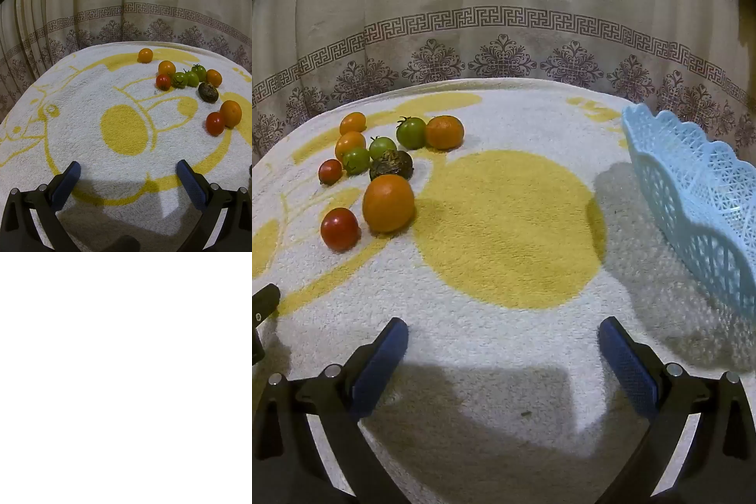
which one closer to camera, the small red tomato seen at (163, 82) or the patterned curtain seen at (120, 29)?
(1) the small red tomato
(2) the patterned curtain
1
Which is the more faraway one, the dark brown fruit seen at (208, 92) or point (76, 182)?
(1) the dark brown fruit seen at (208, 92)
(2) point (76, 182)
1
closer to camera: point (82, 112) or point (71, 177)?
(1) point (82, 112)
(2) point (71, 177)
2
